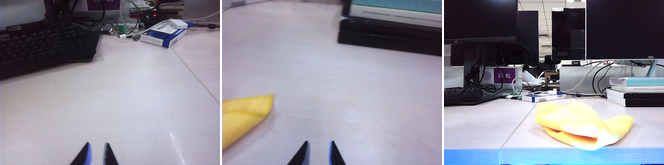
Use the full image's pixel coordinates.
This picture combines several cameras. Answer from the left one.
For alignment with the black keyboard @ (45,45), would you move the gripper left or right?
left

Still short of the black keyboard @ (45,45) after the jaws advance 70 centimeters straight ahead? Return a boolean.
False

